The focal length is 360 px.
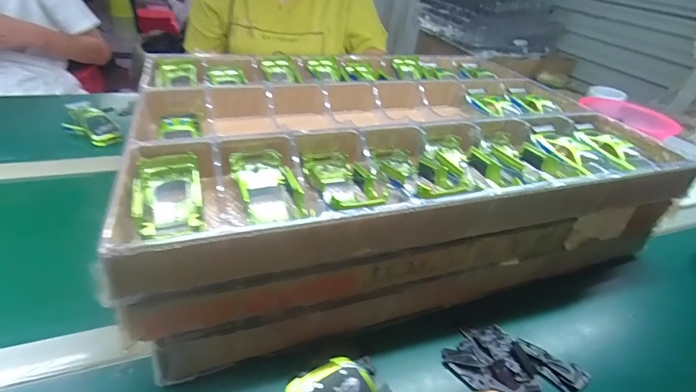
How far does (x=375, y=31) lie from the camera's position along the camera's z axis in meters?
0.985

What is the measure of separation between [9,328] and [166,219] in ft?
2.681

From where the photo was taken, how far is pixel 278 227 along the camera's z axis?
0.280 m

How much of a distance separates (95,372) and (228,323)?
0.430 feet

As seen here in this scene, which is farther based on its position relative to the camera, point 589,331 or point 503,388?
point 589,331

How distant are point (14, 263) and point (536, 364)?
1074mm

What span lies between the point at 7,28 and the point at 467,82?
1023 mm

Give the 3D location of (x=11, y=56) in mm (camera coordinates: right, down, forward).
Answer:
(-871, -361, 895)

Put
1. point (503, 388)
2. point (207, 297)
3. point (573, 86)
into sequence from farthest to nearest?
1. point (573, 86)
2. point (503, 388)
3. point (207, 297)

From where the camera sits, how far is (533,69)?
127.9 centimetres

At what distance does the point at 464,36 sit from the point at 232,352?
1381mm

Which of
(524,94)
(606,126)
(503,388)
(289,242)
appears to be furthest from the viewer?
(524,94)

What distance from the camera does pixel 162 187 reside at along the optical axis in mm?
347

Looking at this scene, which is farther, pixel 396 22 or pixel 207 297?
pixel 396 22

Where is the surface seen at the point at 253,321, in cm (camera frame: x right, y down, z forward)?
(-8.4, 11.0, 31.4)

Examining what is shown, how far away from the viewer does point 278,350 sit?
13.71 inches

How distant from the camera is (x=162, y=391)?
0.313 m

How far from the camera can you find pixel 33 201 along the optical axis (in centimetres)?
84.1

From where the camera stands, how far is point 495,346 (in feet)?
1.271

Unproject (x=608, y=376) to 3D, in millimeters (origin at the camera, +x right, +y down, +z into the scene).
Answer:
(402, 279, 576)

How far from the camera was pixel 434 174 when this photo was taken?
1.300 feet

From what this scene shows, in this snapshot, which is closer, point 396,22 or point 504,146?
point 504,146

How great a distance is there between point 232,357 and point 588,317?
20.39 inches
